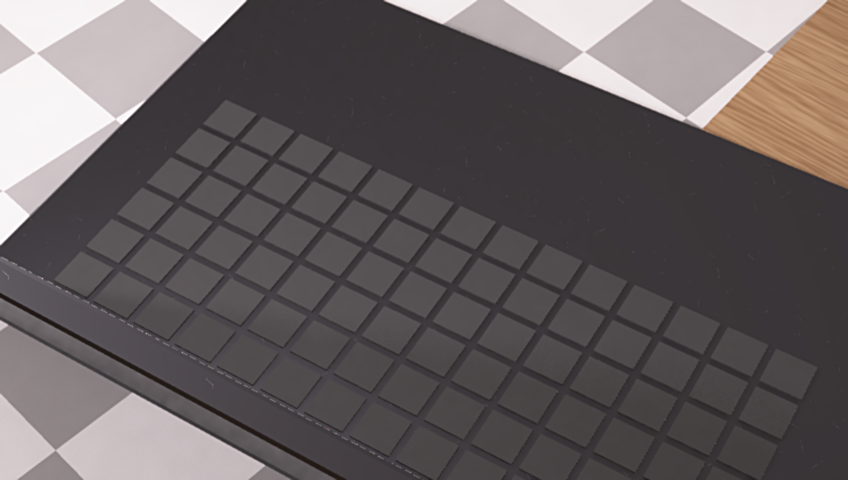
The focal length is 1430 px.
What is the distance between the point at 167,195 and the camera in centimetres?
56.9

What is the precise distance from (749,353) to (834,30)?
0.198m

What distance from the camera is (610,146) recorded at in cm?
58.6

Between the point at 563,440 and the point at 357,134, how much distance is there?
165mm

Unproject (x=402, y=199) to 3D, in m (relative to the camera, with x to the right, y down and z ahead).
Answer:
(-0.009, -0.016, 0.568)

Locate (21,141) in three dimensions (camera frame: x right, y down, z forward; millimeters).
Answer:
(-171, -42, 607)

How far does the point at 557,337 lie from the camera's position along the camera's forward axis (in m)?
0.526

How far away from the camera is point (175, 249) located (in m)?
0.552

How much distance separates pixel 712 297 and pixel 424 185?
0.122m

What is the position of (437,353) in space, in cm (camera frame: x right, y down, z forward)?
(0.5, 4.1, 52.0)

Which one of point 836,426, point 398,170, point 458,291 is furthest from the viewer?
point 398,170

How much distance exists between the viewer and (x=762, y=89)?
2.046 ft

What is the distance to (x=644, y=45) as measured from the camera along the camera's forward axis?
0.645 metres

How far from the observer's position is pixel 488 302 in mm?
536

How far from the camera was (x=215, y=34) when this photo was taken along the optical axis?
2.059 feet

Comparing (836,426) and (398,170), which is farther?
(398,170)

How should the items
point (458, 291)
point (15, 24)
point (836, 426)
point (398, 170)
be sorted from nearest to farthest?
point (836, 426)
point (458, 291)
point (398, 170)
point (15, 24)

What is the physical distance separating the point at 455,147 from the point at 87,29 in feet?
0.616

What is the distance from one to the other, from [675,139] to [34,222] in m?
0.260

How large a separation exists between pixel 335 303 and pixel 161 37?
0.601 ft

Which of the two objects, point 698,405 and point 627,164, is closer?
point 698,405

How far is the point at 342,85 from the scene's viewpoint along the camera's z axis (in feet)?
1.994
